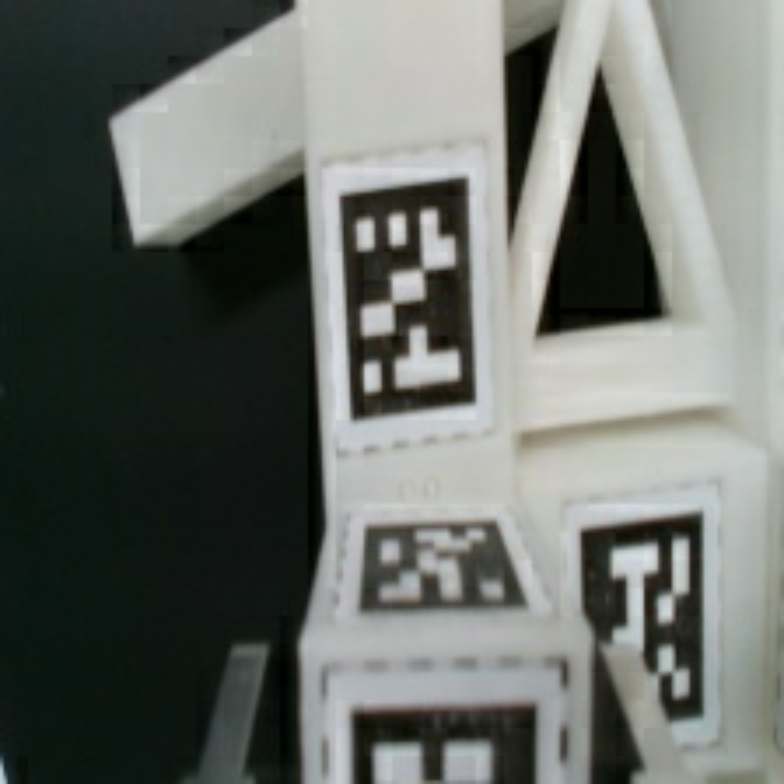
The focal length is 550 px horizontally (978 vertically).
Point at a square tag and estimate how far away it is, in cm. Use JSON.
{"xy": [407, 236], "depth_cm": 10.2}
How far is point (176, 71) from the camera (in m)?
0.179
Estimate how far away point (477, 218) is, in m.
0.102
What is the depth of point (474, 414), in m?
0.103
